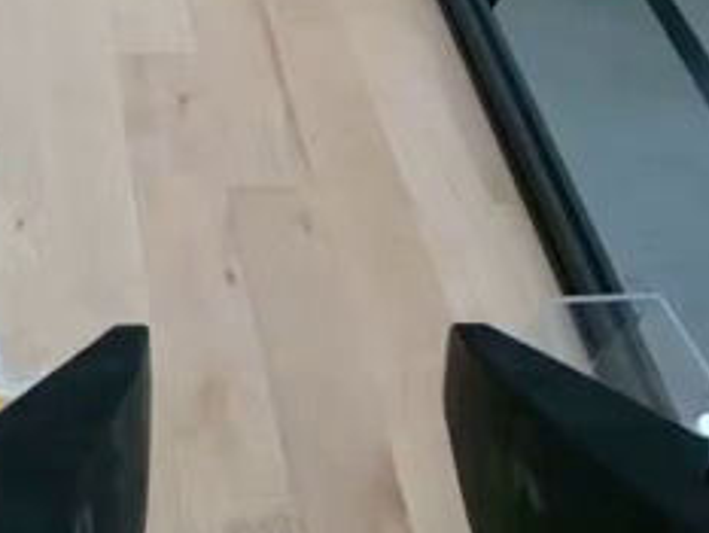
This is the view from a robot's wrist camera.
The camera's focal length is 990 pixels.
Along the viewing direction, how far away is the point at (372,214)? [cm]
I'd estimate 50.5 centimetres.
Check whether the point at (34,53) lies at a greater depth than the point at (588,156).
No.
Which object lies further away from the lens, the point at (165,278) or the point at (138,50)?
The point at (138,50) is more distant.
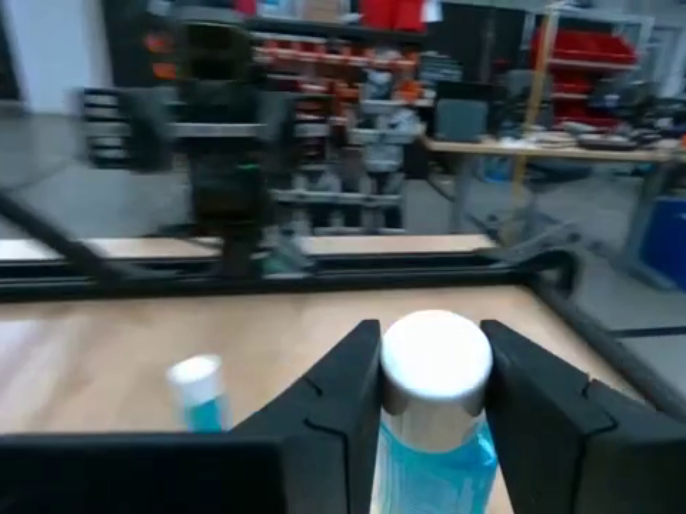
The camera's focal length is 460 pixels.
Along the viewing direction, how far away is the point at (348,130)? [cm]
I'd estimate 211.3 centimetres.
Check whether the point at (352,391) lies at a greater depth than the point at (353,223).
No.
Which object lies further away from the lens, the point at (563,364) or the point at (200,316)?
The point at (200,316) is more distant.
